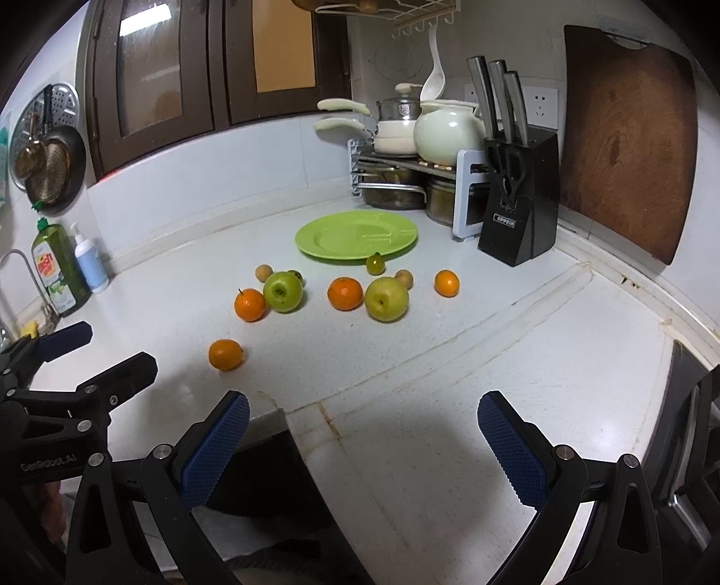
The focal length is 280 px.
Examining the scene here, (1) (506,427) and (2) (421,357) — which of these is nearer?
(1) (506,427)

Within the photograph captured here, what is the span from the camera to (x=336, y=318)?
33.1 centimetres

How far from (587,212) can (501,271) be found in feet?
0.751

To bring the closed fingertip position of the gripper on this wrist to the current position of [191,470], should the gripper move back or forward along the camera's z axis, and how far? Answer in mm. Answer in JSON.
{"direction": "back", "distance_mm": 70}

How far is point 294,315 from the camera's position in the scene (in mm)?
338

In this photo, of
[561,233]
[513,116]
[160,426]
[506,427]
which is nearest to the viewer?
[506,427]

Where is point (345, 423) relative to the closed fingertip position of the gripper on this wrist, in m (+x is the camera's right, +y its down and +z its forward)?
(-0.016, 0.060, 0.092)

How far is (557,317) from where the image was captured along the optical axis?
0.306 meters

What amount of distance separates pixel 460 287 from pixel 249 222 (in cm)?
54.1

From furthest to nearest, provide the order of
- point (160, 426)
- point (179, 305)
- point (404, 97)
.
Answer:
point (404, 97) > point (179, 305) > point (160, 426)

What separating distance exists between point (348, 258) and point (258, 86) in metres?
0.598

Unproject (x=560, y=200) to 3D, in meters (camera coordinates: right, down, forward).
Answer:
(0.380, -0.209, 0.408)

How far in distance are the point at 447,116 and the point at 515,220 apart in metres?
0.216

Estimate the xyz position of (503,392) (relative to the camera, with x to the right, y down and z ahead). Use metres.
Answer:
(0.132, 0.078, 0.232)

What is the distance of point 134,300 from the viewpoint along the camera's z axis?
1.315 feet

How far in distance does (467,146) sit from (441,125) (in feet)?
0.191

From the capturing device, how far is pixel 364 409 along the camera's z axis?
231 mm

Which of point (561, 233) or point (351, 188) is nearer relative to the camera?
point (561, 233)

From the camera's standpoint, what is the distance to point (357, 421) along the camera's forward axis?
0.729 feet

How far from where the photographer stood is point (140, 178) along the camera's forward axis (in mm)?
453

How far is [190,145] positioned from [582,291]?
860 mm

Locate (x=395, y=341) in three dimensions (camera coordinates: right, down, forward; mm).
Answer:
(35, 34, 295)

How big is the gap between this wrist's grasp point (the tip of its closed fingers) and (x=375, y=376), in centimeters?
13.3

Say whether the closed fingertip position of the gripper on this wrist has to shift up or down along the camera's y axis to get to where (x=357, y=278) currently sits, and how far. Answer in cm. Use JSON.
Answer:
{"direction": "up", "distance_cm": 8.0}

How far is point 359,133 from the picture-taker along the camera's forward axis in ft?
2.207

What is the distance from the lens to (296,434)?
214mm

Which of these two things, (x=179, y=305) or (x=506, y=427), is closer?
(x=506, y=427)
